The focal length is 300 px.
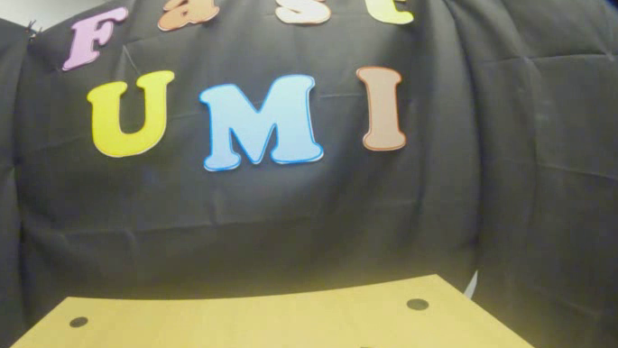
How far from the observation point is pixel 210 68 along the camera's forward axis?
2.590ft

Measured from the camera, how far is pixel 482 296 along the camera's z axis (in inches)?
29.23

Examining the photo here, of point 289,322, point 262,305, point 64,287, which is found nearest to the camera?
point 289,322

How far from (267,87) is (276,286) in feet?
2.145

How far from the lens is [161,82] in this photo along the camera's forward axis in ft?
2.541

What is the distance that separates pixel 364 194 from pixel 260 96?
433 millimetres

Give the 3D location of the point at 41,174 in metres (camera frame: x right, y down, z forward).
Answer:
(-0.944, -0.069, 0.701)

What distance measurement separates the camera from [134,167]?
74.6cm

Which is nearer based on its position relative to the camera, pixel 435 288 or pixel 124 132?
pixel 435 288

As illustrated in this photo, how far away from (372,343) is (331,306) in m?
0.169

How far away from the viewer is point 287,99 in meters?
0.799

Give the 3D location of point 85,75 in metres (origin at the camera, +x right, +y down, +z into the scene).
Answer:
(-0.775, -0.469, 0.752)

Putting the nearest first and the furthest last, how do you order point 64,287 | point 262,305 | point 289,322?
point 289,322 < point 262,305 < point 64,287

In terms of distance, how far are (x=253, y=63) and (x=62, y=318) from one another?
0.956m

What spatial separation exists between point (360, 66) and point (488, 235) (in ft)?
2.332

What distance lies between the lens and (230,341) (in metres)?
0.437

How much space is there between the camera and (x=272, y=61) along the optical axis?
2.641ft

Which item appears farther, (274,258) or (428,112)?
(428,112)

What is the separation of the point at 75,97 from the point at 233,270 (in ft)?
2.938

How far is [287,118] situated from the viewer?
2.604ft

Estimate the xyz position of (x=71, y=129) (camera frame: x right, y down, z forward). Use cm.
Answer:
(-79.3, -23.1, 73.1)

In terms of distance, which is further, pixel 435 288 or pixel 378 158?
pixel 378 158

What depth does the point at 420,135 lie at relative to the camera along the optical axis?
83.7cm
